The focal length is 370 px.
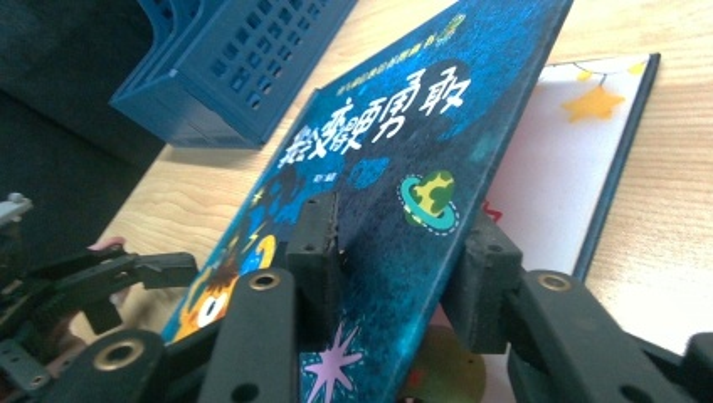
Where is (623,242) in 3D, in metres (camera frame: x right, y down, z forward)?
(0.083, 0.013, 0.112)

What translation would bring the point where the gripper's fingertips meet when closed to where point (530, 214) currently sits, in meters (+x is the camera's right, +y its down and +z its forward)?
(0.056, -0.002, 0.023)

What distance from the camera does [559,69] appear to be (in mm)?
162

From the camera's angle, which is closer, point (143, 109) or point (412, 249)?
point (412, 249)

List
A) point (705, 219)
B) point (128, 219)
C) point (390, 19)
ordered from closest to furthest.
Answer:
point (705, 219) < point (390, 19) < point (128, 219)

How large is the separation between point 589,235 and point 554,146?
0.042 m

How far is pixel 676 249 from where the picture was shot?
0.103m

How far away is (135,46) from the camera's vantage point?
3.604 ft

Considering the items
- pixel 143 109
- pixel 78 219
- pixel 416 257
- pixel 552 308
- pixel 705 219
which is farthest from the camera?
pixel 78 219

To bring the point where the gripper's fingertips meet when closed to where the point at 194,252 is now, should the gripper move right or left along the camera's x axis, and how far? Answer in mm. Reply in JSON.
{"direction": "left", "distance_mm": 136}

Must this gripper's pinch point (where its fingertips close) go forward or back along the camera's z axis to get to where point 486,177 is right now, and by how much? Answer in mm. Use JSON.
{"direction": "back", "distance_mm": 31}

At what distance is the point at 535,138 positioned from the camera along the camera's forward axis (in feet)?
0.494

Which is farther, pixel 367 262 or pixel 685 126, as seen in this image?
pixel 685 126

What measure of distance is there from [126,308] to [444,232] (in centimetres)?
32.6

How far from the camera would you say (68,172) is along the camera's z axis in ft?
3.397

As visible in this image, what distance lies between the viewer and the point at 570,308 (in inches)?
2.40

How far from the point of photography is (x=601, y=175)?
12.6 centimetres

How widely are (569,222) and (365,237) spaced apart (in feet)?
0.240

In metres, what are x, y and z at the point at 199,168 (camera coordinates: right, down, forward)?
(-0.167, -0.035, 0.390)

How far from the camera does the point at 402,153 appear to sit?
0.412 ft

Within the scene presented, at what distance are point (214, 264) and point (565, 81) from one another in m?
0.218

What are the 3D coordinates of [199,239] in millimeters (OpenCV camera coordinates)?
(-126, 31, 294)

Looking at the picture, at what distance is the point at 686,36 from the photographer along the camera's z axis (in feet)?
0.439

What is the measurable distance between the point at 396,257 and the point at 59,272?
25.4 cm

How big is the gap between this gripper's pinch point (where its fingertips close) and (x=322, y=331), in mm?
44

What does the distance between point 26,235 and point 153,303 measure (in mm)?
1013

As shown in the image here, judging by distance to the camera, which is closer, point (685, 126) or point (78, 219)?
point (685, 126)
